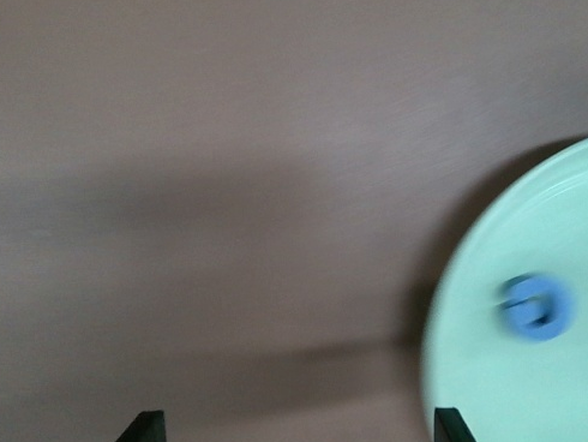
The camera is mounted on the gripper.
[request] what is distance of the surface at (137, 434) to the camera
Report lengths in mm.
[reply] 130 millimeters
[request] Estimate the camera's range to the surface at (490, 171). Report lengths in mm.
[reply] 205 millimeters
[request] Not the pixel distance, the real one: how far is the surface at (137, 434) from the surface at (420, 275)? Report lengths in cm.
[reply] 13.5 centimeters
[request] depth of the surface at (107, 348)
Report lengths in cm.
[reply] 21.9 centimeters
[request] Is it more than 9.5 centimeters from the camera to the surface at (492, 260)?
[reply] yes
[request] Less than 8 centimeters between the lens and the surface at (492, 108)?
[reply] no
